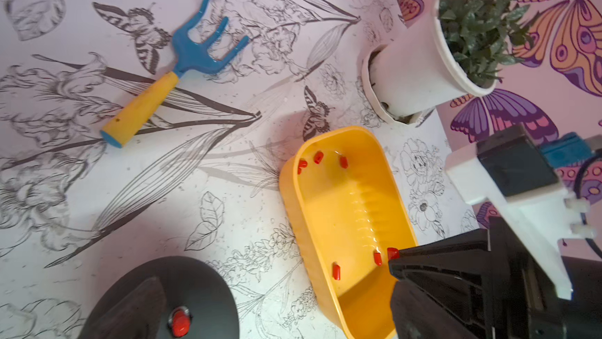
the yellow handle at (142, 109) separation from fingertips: 9.5 inches
